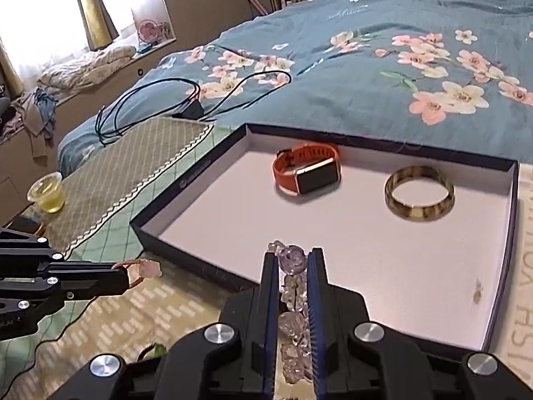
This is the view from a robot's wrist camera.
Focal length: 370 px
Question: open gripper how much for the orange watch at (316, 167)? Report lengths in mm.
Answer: 63

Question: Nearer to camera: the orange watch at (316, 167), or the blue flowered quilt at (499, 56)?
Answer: orange watch

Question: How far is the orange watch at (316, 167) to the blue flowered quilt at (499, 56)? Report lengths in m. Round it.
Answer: 0.67

